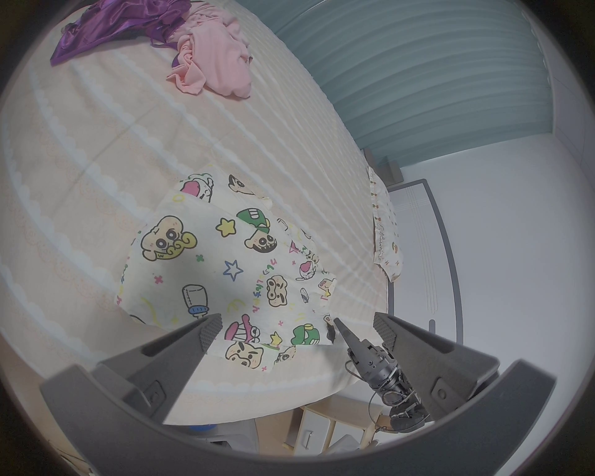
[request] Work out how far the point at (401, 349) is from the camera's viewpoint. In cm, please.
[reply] 6.0cm
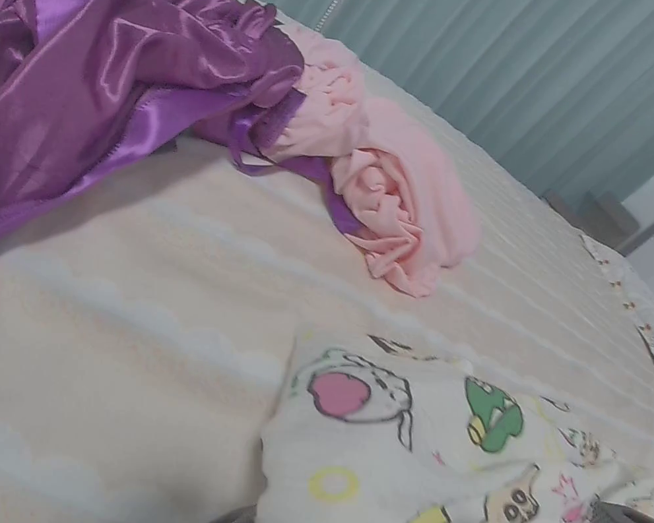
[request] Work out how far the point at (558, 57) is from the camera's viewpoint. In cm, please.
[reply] 112.4cm
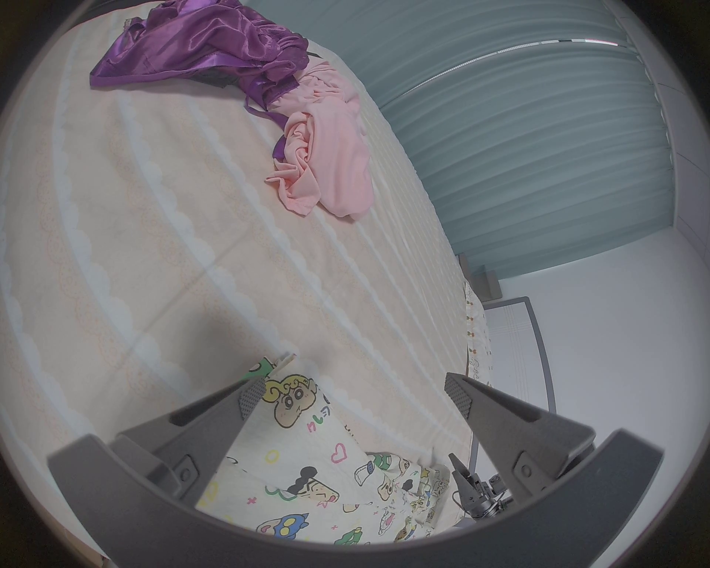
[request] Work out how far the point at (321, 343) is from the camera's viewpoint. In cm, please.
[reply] 20.1cm
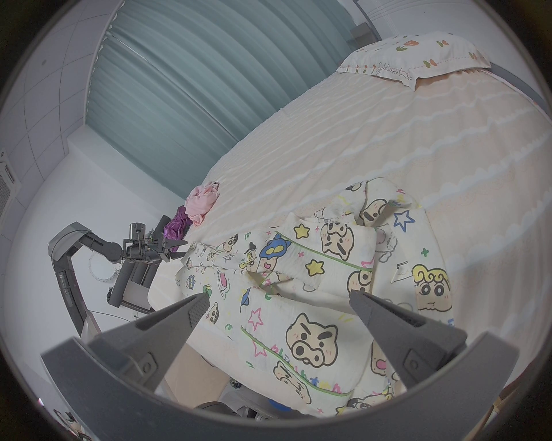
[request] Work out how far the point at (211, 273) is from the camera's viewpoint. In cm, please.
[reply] 30.5cm
